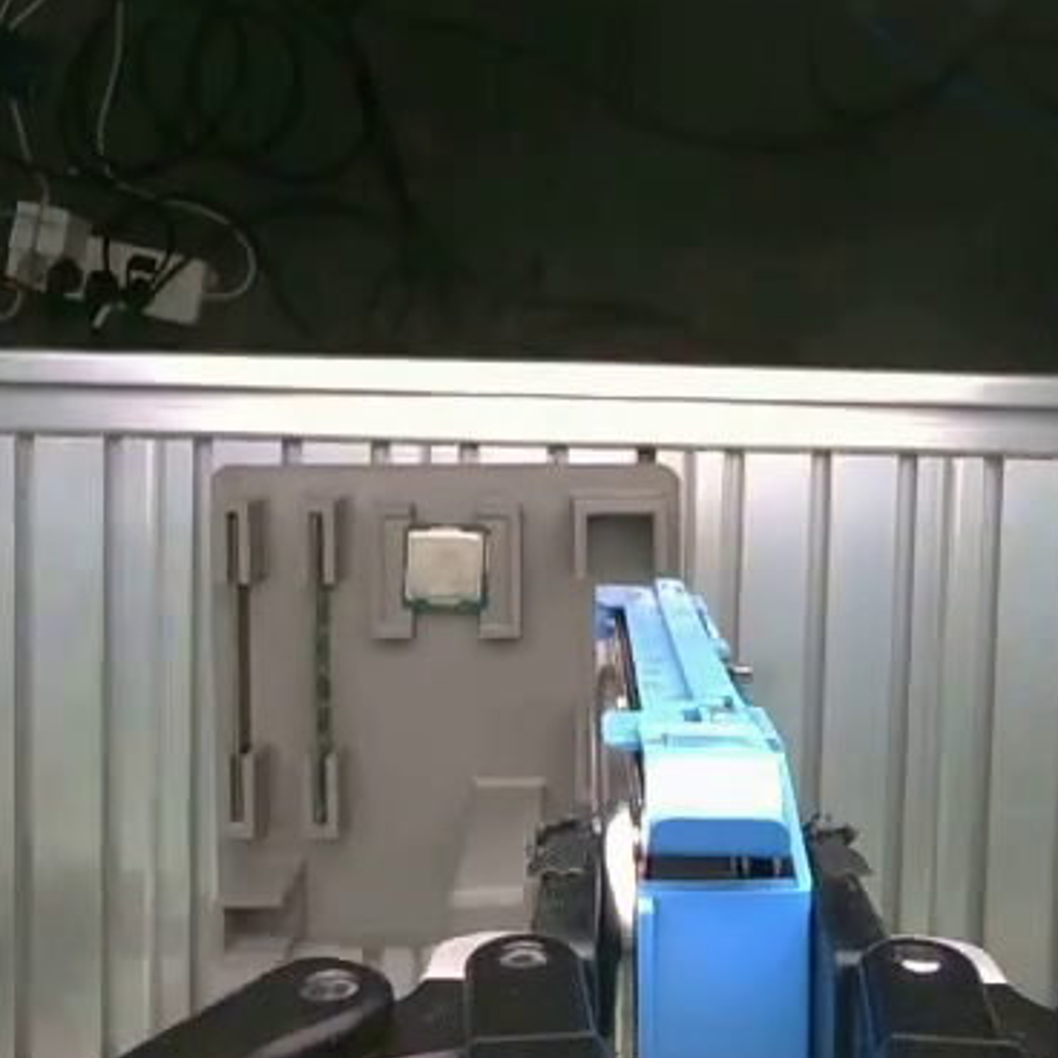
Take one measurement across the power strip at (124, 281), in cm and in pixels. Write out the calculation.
Real size ≈ 22.4 cm
Edges: (9, 239), (200, 310)
Size in the image = √((200 − 9)² + (310 − 239)²) = 204 px
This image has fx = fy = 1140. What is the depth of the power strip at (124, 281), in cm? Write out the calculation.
Distance from the camera = focal length × real size ÷ size in the image = 1140 × 22.4 ÷ 204 = 125.2 cm
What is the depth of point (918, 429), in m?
0.511
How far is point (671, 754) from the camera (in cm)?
15.2
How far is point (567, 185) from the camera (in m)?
1.306
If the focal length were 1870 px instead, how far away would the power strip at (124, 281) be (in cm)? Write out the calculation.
Distance from the camera = focal length × real size ÷ size in the image = 1870 × 22.4 ÷ 204 = 205.3 cm
